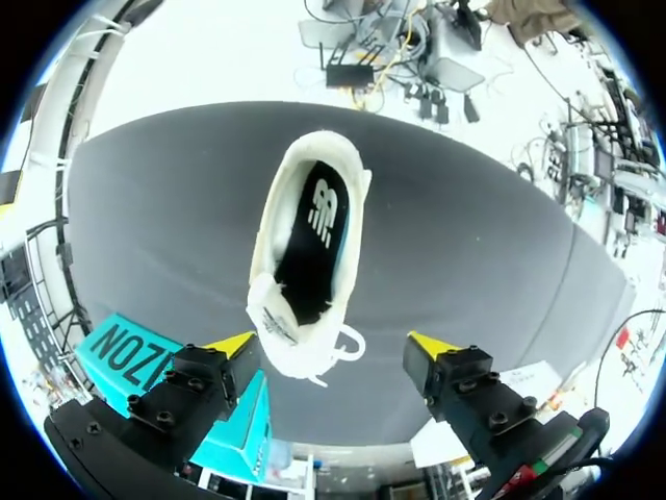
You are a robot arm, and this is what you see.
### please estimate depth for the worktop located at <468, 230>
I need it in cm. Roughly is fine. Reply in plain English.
Relative to the camera, the worktop located at <468, 230> sits at a depth of 25 centimeters.

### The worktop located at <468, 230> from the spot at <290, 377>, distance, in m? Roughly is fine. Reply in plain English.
The worktop located at <468, 230> and the spot at <290, 377> sit about 0.36 meters from each other.

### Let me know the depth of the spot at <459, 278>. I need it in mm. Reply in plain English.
The distance between the lens and the spot at <459, 278> is 271 millimeters.

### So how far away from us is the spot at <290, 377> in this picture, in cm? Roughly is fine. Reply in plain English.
Along the camera's viewing axis, the spot at <290, 377> is 33 centimeters out.

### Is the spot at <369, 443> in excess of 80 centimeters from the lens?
No

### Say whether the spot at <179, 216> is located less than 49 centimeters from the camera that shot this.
Yes

